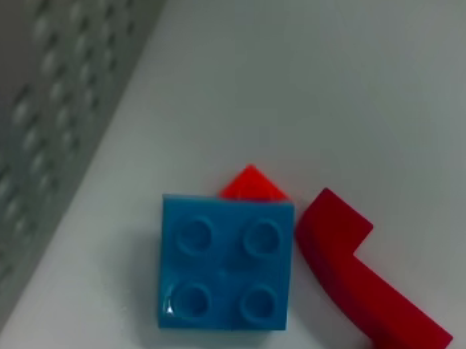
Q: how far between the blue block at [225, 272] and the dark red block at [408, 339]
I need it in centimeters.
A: 4.6 cm.
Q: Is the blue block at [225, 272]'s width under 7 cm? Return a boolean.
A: True
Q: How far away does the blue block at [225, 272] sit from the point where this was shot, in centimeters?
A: 18.8 cm.
